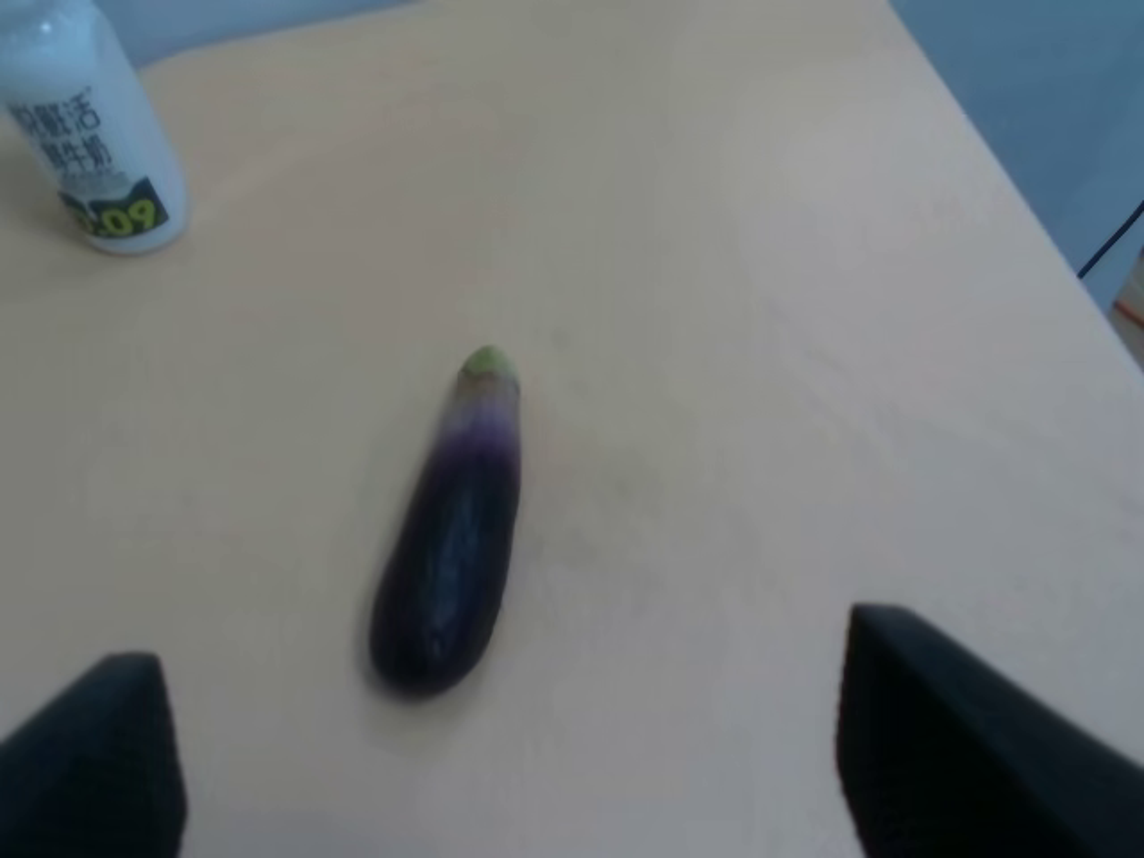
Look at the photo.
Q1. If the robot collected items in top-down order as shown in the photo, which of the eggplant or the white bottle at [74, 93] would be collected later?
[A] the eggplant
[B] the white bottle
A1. [A] the eggplant

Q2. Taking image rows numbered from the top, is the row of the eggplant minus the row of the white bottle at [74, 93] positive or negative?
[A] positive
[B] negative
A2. [A] positive

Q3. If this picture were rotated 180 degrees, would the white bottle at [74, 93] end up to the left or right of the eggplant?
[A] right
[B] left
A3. [A] right

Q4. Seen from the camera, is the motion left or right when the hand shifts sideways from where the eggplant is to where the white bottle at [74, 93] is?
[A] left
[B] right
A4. [A] left

